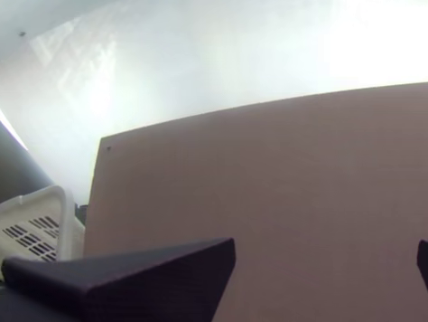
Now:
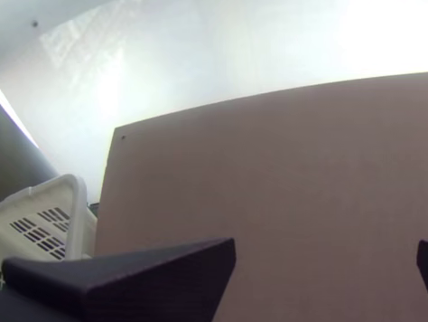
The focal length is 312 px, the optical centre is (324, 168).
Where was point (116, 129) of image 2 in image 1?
[102, 140]
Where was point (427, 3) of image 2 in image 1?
[416, 12]
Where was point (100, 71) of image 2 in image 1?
[87, 79]
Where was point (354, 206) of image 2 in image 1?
[335, 224]
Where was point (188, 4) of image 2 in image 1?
[173, 13]
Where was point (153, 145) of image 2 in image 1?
[138, 157]
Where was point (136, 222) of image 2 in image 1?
[123, 236]
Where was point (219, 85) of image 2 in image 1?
[205, 93]
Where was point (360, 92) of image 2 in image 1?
[345, 105]
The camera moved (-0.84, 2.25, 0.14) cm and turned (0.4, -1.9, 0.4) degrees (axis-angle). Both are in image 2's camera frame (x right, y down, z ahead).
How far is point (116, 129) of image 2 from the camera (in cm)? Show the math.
In image 1: (102, 140)
Lens distortion: too large to triangulate
Estimated depth ≈ 41.5 cm
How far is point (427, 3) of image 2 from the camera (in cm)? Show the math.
In image 1: (416, 12)
Lens distortion: too large to triangulate
Estimated depth ≈ 48.7 cm
